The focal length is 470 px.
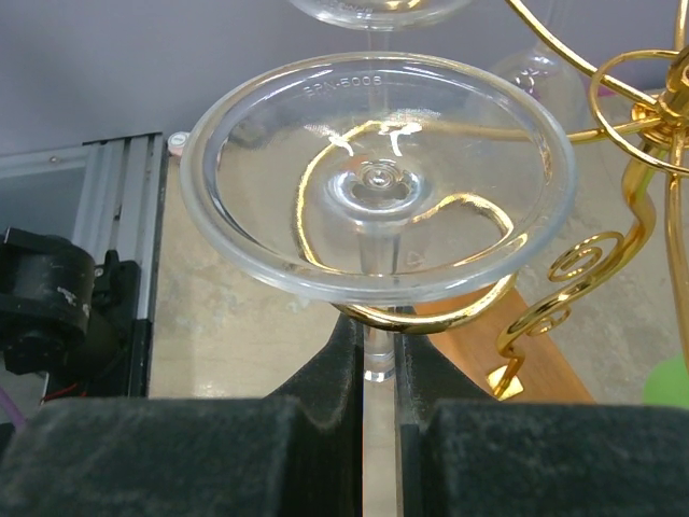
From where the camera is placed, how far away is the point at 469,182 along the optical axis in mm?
94

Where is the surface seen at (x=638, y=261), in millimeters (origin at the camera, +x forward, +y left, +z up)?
(462, -308, -3)

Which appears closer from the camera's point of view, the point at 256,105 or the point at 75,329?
the point at 256,105

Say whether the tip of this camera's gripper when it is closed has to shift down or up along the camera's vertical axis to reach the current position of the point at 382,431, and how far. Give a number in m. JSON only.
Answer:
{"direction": "down", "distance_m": 0.017}

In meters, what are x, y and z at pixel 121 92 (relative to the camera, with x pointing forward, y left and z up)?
(0.567, 0.258, 0.193)

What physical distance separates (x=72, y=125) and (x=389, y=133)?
0.61 meters

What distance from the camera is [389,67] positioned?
10.5cm

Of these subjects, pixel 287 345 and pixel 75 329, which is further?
pixel 287 345

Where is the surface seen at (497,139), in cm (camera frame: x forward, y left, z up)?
(9.7, -3.3, 2.5)

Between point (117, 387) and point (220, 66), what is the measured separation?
0.36m

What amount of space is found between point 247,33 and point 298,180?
491 millimetres

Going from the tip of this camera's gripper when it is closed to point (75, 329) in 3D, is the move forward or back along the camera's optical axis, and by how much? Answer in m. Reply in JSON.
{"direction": "forward", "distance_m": 0.205}

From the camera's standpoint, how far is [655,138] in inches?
5.51

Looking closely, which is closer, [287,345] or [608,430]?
[608,430]

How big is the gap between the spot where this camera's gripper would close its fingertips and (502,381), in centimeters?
28.4

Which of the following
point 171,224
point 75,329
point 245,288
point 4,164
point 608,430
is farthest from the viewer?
point 4,164

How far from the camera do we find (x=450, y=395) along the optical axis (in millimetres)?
77

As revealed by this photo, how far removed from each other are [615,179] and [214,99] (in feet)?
1.61

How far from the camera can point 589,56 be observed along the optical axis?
589 millimetres

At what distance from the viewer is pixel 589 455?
3.0 cm

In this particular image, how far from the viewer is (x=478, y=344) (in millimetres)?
411

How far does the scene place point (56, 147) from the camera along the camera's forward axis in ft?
2.04

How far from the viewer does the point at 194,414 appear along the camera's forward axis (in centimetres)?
3.5

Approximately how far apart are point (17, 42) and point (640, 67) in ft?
2.45

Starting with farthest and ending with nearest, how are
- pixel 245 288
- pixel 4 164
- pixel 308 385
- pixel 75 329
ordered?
1. pixel 4 164
2. pixel 245 288
3. pixel 75 329
4. pixel 308 385

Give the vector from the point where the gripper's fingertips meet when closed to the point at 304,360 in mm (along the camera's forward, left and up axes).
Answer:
(294, 49, -78)

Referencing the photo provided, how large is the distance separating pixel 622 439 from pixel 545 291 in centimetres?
46.1
